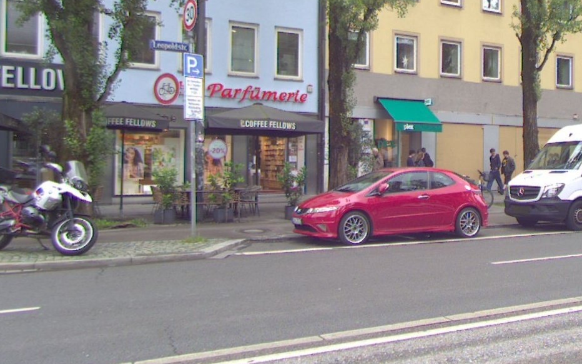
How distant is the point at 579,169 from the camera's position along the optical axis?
13533mm

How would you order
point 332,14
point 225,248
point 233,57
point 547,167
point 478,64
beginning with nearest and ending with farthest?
point 225,248 < point 547,167 < point 332,14 < point 233,57 < point 478,64

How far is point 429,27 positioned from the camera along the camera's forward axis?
25.1m

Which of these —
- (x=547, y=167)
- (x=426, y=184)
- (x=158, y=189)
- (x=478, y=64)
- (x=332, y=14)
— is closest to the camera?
(x=426, y=184)

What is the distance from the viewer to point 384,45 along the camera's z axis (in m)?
24.4

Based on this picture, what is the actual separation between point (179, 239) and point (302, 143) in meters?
12.4

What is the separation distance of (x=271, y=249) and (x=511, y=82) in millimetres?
19900

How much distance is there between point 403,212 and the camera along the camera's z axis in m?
12.0

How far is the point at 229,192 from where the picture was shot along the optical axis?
16.4m

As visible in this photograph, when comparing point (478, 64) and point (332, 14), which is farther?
point (478, 64)

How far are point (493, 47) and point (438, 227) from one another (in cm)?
1562

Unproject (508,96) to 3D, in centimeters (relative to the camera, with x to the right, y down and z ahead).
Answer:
(981, -368, 2660)

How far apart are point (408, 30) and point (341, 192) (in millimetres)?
15010

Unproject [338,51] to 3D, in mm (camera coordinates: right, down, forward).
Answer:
(1356, -3505, 17174)

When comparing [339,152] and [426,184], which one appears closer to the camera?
[426,184]

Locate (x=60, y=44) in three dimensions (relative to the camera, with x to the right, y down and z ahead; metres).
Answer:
(-4.84, -2.84, 14.09)

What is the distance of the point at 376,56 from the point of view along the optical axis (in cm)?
2427

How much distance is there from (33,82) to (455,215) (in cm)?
1394

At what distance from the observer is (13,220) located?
10.7 metres

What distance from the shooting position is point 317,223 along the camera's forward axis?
11.6 metres

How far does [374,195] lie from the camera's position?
11.8 meters

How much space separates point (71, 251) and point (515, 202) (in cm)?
934

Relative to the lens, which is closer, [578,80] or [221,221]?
[221,221]
